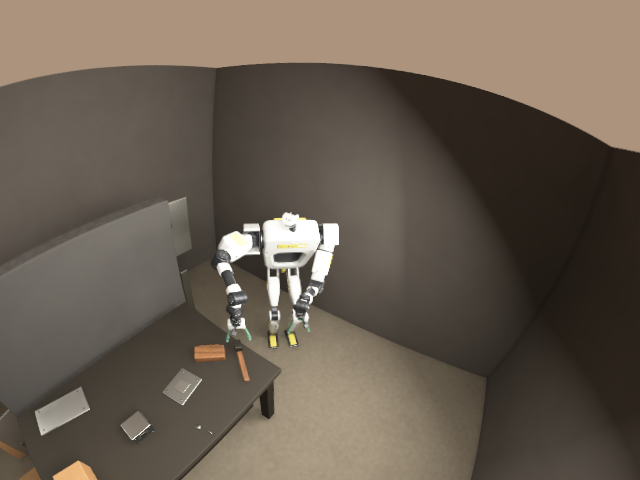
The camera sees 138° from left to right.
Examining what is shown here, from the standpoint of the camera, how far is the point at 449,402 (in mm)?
2041

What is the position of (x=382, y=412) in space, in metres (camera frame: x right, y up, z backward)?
(0.556, -1.534, -1.965)

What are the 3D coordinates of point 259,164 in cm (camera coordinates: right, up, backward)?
(-65.0, 81.1, -271.8)

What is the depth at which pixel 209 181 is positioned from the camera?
3.160 m

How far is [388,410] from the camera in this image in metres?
1.984

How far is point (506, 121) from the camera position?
1.454 metres

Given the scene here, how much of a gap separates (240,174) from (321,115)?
1241 millimetres

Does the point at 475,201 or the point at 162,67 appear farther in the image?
the point at 162,67

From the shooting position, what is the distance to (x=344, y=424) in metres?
1.846

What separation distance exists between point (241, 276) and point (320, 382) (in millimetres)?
1805

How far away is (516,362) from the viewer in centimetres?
178.9

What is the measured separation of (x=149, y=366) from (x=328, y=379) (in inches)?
62.17

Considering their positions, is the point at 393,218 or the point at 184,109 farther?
the point at 184,109

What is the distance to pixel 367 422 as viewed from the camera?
187.2cm

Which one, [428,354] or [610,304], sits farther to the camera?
[428,354]

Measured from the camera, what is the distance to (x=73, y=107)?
133.3cm

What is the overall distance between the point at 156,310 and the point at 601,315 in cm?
308.8

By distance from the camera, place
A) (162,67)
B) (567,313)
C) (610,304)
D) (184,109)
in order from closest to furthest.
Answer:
(610,304) → (567,313) → (162,67) → (184,109)

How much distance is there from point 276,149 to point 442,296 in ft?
7.064

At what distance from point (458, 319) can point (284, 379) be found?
1.739 metres

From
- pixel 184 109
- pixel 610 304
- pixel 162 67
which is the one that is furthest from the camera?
pixel 184 109

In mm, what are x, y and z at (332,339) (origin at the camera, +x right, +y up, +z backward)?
(134, -1064, -2694)

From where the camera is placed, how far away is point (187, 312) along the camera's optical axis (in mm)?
1775
